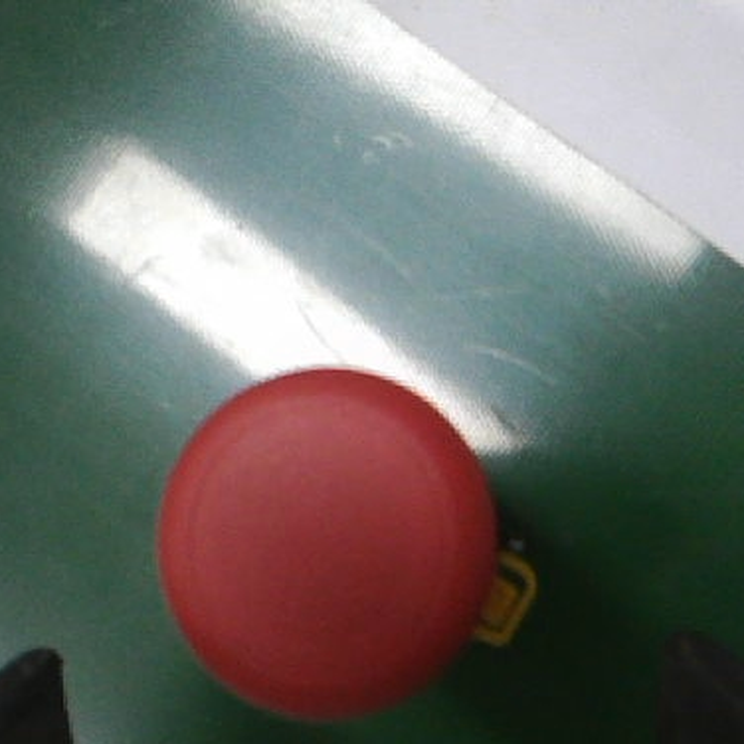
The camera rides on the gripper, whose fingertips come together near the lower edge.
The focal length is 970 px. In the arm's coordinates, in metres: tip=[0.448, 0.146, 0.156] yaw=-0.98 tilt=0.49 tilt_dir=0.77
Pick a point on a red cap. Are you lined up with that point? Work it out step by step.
Red cap: at (325, 539)
Spot straight below the gripper: (383, 719)
Offset right in the picture ≈ -0.005 m
Offset up in the picture ≈ 0.021 m
Picture right, in the arm's axes = (cos(yaw), sin(yaw)) = (cos(-0.98), sin(-0.98)) = (0.557, -0.830)
Picture up, in the arm's axes = (-sin(yaw), cos(yaw)) = (0.830, 0.557)
Move = offset right × picture right + offset up × picture up = -0.005 × (0.557, -0.830) + 0.021 × (0.830, 0.557) = (0.015, 0.016) m
Target = tip + move = (0.448, 0.146) + (0.015, 0.016) = (0.463, 0.162) m
Length of the move = √(0.015² + 0.016²) = 0.022 m
Lined up (within 0.02 m)? 0.022 ≥ 0.02, so no
